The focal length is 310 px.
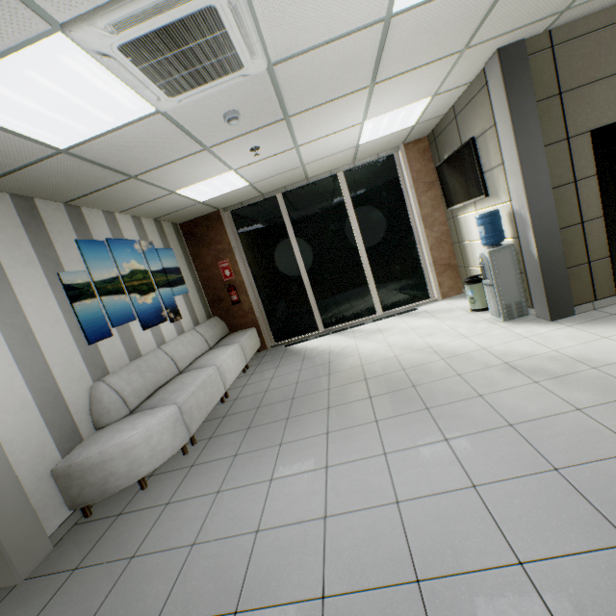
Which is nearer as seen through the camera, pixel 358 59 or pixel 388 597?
pixel 388 597

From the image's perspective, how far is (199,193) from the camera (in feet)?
17.1

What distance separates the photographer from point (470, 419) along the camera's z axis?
2.62 metres

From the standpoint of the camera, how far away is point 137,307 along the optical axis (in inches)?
183

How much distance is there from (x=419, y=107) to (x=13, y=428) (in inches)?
238

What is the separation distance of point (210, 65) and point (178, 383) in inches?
139

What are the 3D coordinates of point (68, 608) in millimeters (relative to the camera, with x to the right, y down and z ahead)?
(-1582, 1989, 2037)

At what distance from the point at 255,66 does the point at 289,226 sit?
4374 mm

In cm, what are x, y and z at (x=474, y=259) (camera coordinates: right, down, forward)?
(306, -90, 568)

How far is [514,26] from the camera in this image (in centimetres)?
312

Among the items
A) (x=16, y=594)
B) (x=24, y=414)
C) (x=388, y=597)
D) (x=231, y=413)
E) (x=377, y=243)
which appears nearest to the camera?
(x=388, y=597)

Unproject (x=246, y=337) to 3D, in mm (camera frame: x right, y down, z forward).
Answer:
(-1263, 607, 6367)

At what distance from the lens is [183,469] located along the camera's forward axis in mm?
3270

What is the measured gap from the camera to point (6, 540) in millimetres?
2385

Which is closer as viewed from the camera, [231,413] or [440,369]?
[440,369]

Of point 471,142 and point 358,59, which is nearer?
point 358,59

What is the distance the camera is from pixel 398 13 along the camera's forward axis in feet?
7.95

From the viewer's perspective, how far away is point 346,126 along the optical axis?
14.2 ft

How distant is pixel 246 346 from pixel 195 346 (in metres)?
1.04

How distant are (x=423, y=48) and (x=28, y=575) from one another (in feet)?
18.9

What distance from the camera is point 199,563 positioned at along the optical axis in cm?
206

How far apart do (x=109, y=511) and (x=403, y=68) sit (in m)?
5.35

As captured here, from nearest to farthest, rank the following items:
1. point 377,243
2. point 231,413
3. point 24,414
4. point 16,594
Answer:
point 16,594 → point 24,414 → point 231,413 → point 377,243
